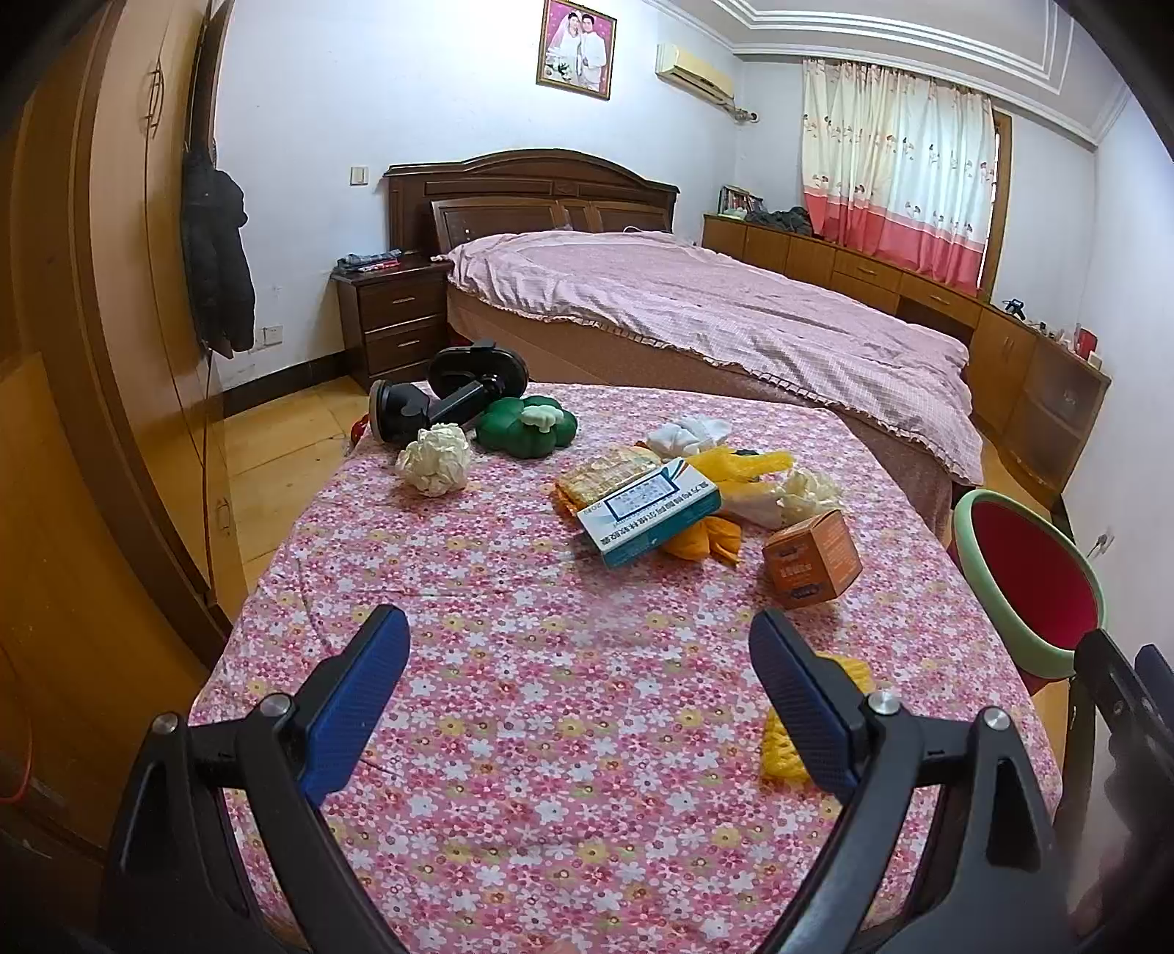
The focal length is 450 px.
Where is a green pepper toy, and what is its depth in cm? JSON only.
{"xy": [536, 425], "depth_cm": 39.2}
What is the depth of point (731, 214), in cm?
305.3
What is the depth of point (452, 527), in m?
0.319
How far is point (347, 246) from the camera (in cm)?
160.2
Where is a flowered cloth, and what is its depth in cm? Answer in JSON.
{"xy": [556, 773], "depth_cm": 18.3}
